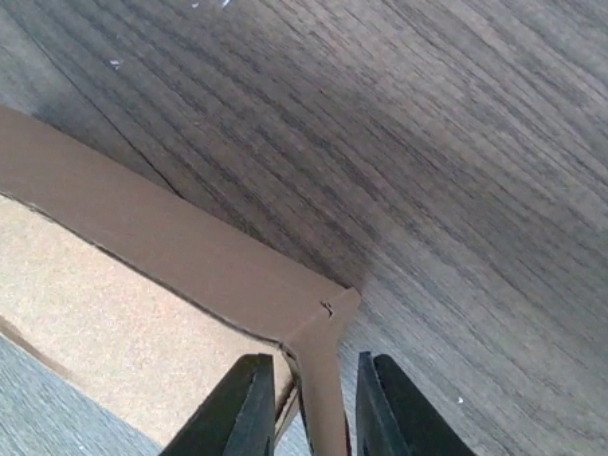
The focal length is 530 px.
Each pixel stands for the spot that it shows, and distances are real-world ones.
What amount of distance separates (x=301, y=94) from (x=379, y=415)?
0.17m

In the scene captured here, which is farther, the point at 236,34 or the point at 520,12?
the point at 236,34

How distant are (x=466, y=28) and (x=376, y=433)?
7.44 inches

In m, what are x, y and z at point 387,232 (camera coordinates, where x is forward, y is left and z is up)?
(0.220, -0.035, -0.002)

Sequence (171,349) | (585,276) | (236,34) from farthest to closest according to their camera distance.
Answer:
(236,34), (585,276), (171,349)

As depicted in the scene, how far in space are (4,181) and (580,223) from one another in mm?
198

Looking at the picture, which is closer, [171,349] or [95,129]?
[171,349]

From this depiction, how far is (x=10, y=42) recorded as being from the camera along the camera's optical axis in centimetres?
25.8

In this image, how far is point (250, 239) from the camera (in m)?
0.22

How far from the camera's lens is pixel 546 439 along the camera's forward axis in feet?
0.67

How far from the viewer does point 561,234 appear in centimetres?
20.7

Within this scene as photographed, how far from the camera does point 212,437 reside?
6.5cm

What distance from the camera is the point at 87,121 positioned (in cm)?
24.8

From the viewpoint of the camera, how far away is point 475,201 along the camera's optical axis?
214 mm

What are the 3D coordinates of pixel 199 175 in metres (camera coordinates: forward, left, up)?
(0.236, 0.047, 0.024)

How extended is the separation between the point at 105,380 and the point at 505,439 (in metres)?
0.15

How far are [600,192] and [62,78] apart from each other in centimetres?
24.8

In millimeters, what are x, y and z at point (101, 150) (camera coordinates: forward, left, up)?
(246, 96, 37)

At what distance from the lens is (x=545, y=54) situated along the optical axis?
8.32 inches

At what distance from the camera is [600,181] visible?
20.6 centimetres

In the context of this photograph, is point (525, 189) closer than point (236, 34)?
Yes

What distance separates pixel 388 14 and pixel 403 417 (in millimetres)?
196

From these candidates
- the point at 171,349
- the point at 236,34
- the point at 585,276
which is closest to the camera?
the point at 171,349
